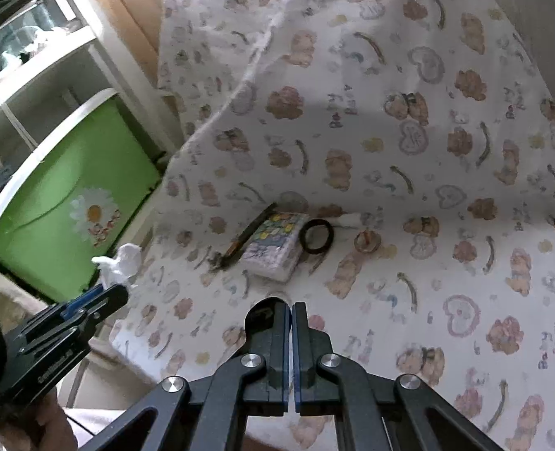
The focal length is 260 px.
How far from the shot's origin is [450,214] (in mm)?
210

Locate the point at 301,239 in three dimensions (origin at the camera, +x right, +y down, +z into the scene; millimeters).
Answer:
(24, 14, 250)

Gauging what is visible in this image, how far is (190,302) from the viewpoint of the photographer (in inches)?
11.46

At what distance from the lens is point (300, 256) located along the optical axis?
0.264 m

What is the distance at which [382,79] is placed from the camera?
0.168 m

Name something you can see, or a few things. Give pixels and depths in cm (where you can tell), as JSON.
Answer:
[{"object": "small packet", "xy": [275, 251], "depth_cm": 24.4}, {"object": "patterned sheet", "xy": [434, 255], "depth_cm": 19.4}, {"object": "dark ring", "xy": [316, 236]}, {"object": "green bin", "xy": [79, 201], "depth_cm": 38.8}, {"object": "pencil-like stick", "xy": [248, 234], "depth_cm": 29.0}]

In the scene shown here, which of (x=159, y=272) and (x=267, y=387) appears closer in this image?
(x=267, y=387)

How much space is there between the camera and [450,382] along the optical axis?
0.122 metres

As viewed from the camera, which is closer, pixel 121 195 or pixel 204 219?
pixel 204 219

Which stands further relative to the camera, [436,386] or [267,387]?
[436,386]

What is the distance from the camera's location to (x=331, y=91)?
0.596 ft

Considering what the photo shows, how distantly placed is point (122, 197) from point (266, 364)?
1.779 feet

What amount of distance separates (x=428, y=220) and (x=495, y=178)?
8.3cm

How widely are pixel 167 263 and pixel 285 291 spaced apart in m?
0.222

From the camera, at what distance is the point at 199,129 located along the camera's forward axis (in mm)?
262

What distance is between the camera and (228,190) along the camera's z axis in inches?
11.92

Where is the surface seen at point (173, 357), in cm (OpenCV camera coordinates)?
(-12.1, 14.7, 24.3)

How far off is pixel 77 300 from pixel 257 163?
21.8 cm
